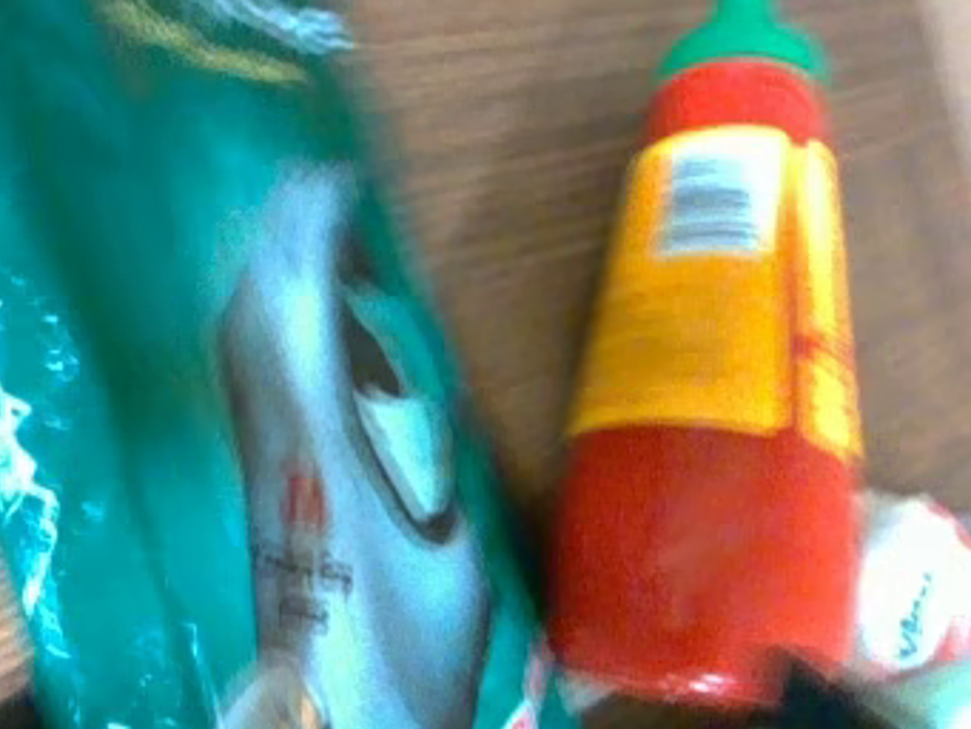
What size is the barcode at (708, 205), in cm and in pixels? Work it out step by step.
True size ≈ 1.8 cm
Opposite edges: (664, 205), (753, 205)
Size in pixels = 753 - 664 = 89 px
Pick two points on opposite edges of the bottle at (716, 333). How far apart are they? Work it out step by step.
True size ≈ 5.5 cm
Opposite edges: (594, 330), (850, 338)
Size in pixels = √((850 - 594)² + (338 - 330)²) = 256 px
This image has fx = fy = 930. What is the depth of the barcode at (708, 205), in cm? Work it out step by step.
Depth = focal length · true size / size in pixels = 930 · 1.8 / 89 = 18.8 cm
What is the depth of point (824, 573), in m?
0.170
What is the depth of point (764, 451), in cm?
17.2
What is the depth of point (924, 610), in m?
0.236
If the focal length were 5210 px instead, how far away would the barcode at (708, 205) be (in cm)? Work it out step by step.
Depth = focal length · true size / size in pixels = 5210 · 1.8 / 89 = 105.4 cm
